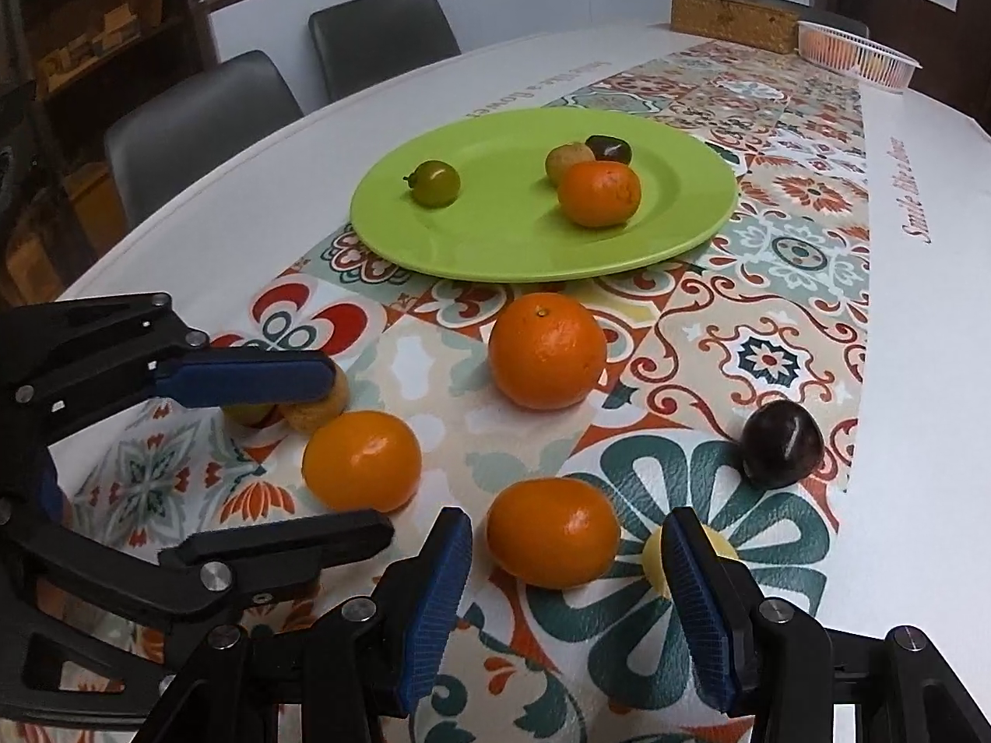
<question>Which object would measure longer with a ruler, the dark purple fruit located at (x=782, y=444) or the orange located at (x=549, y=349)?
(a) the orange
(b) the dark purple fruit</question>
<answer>(a)</answer>
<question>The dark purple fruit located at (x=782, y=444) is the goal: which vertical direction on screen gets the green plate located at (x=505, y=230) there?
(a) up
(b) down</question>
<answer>(b)</answer>
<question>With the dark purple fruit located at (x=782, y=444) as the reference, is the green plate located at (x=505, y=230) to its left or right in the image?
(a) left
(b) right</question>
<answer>(a)</answer>
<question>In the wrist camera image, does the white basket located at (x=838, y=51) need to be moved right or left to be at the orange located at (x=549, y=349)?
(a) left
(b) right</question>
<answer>(a)</answer>
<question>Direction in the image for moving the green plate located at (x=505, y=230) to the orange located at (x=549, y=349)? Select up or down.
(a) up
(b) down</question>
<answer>(b)</answer>
